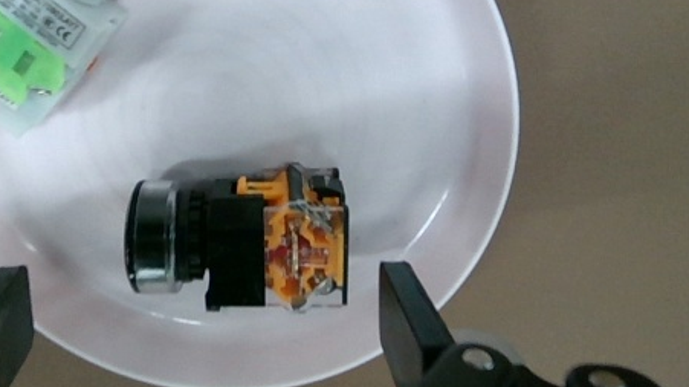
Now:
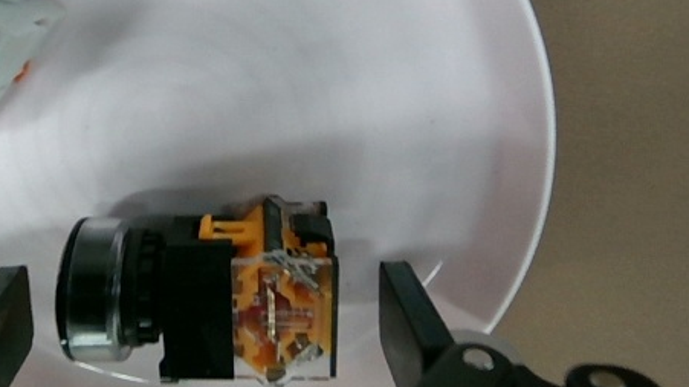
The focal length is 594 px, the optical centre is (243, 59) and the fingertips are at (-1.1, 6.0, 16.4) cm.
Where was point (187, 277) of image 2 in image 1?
[228, 222]
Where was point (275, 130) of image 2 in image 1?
[296, 108]
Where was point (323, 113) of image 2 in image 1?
[335, 94]
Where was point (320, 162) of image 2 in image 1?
[332, 133]
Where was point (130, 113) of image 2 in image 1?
[179, 96]
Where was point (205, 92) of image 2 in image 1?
[240, 78]
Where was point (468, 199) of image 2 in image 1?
[452, 163]
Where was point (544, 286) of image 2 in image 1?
[516, 238]
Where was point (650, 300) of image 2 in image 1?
[605, 246]
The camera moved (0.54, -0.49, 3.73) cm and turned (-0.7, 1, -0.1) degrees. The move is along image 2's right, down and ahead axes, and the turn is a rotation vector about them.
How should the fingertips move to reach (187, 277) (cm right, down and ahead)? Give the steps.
Same point in image 1: (228, 222)
Lens distortion: small
With the camera's turn undone = (228, 222) rotated by (0.7, -1, 0.1) degrees = (217, 214)
Shift in y = 214 - 277 = -63 px
Pixels from centre = 214 - 59 = 155 px
Depth = (focal length * move down - pixels from centre * move ahead) / shift = (594 * (-0.49) - 155 * 3.73) / (-63) = (-291.06 - 578.15) / (-63) = -869.21 / (-63) = 13.8 cm
Right of the camera = (x - centre x) * depth / focal length = (187 - 243) * 13.8 / 594 = -1.3 cm
Down from the camera = (y - centre y) * depth / focal length = (277 - 59) * 13.8 / 594 = 5.1 cm
Offset = (right, down, depth) - fingertips = (-1.3, 5.1, 13.8) - (-1.1, 6.0, 16.4) = (-0.2, -0.9, -2.6) cm
Between the fingers? maybe
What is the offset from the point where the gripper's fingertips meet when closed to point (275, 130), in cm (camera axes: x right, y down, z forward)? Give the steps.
Same point in image 1: (296, 108)
Lens distortion: small
With the camera's turn undone = (296, 108) rotated by (0.7, -1, 0.1) degrees = (285, 101)
Shift in y = 101 - 130 = -29 px
Pixels from centre = 101 - 59 = 42 px
Depth = (focal length * move down - pixels from centre * move ahead) / shift = (594 * (-0.49) - 42 * 3.73) / (-29) = (-291.06 - 156.66) / (-29) = -447.72 / (-29) = 15.4 cm
Right of the camera = (x - centre x) * depth / focal length = (275 - 243) * 15.4 / 594 = 0.8 cm
Down from the camera = (y - centre y) * depth / focal length = (130 - 59) * 15.4 / 594 = 1.8 cm
Offset = (right, down, depth) - fingertips = (0.8, 1.8, 15.4) - (-1.1, 6.0, 16.4) = (1.9, -4.2, -1.0) cm
Between the fingers? no
